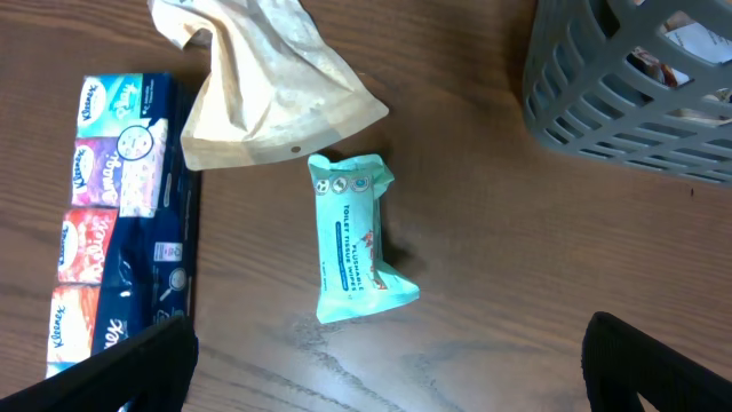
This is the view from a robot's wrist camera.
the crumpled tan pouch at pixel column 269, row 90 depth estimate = 28.7cm.
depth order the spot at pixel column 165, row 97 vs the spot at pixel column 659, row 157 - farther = The spot at pixel column 165, row 97.
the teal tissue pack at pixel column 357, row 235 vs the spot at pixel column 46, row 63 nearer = The teal tissue pack at pixel column 357, row 235.
